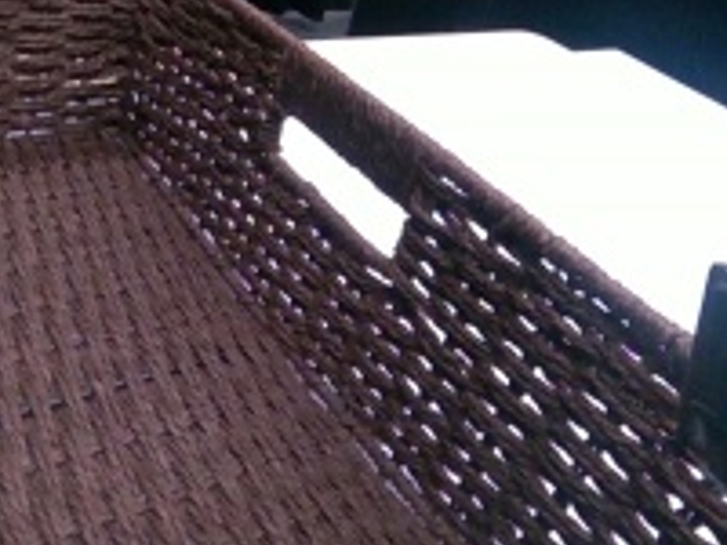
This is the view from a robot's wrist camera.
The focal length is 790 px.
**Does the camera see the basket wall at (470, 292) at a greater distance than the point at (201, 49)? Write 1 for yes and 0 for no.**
0

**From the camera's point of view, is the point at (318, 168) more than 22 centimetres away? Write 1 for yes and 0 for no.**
1

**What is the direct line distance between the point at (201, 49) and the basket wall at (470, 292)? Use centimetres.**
18.5 centimetres

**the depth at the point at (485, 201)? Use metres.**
0.249 metres

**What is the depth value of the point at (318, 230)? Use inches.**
12.5 inches

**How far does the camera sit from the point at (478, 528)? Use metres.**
0.277 metres

